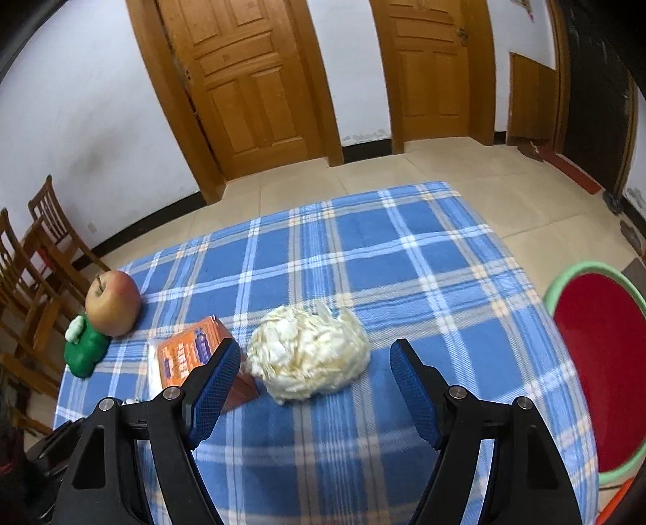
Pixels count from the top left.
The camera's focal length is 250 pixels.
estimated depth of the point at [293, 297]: 7.7 in.
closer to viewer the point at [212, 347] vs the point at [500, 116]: The point at [212, 347].
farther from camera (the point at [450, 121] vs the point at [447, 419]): The point at [450, 121].
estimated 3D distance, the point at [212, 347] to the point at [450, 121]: 87.4 in.
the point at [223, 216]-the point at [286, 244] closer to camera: The point at [286, 244].
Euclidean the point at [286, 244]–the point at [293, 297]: 2.6 in.
